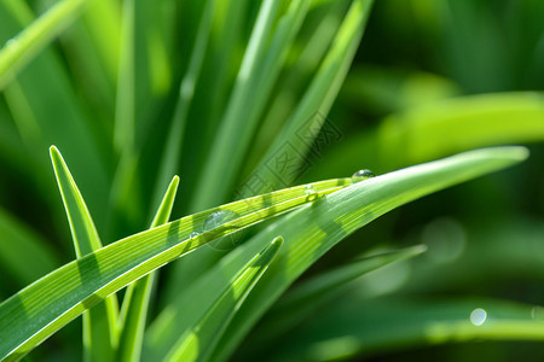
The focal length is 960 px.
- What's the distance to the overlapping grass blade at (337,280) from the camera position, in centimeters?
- 22.5 centimetres
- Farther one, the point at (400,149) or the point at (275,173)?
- The point at (400,149)
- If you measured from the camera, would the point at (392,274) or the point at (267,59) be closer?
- The point at (267,59)
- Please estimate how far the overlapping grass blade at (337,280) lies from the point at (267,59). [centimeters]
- 5.5 centimetres
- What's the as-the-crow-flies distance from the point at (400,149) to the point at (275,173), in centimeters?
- 5.4 centimetres
